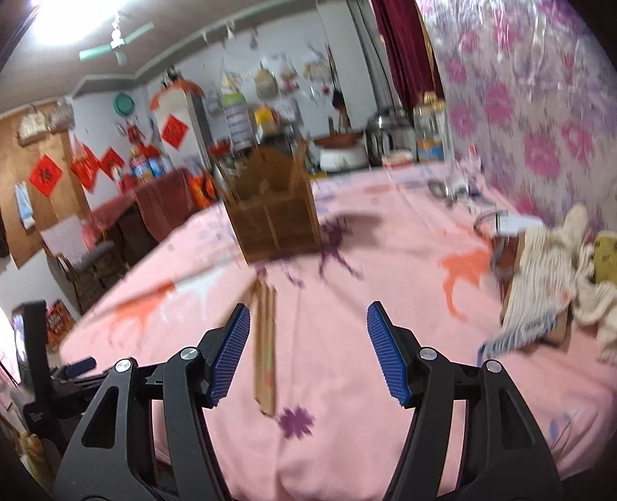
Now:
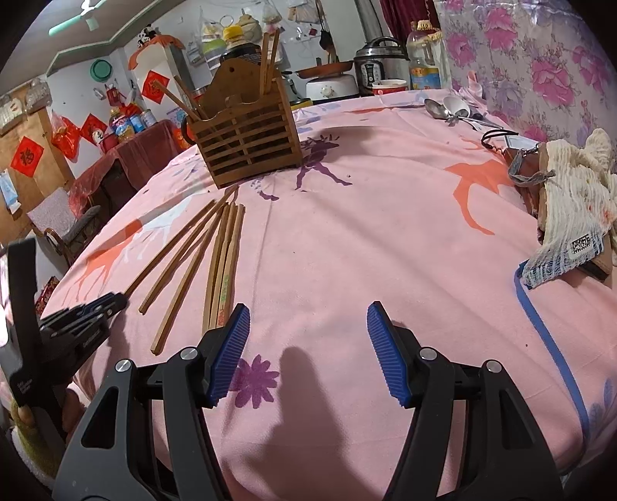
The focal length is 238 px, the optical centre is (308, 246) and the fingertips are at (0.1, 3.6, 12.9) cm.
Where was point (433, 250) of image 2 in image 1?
[420, 334]
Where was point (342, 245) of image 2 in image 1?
[356, 330]
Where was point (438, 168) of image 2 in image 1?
[433, 260]
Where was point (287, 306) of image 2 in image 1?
[317, 373]
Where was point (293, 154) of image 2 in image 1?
[315, 243]
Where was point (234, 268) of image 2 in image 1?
[274, 342]
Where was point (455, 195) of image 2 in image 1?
[443, 287]
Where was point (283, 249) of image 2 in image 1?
[312, 330]
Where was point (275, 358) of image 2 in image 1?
[310, 407]
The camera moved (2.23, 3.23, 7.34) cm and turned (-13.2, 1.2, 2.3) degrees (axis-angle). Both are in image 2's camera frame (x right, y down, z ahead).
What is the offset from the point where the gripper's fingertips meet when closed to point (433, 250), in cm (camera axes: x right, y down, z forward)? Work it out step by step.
Match in image 1: (420, 334)
Lens distortion: too large to triangulate
Depth by eye ≈ 15.4 cm
Right of the camera ≈ 8.9 cm
Down from the camera ≈ 0.3 cm
From the fingertips = (right, down, depth) − fingertips = (8.9, 0.3, 15.4) − (0.1, 3.6, 12.9) = (8.8, -3.3, 2.5) cm
Between the fingers? no
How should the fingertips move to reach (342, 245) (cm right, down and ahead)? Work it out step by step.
Match in image 1: (356, 330)
Lens distortion: too large to triangulate
Depth by eye ≈ 18.2 cm
Right of the camera = (x − centre x) × depth ÷ focal length = (342 − 308) × 18.2 ÷ 238 = 2.6 cm
Down from the camera = (y − centre y) × depth ÷ focal length = (245 − 246) × 18.2 ÷ 238 = -0.1 cm
From the fingertips = (right, down, depth) − fingertips = (2.6, -0.1, 18.2) − (0.1, 3.6, 12.9) = (2.5, -3.7, 5.3) cm
Between the fingers? no
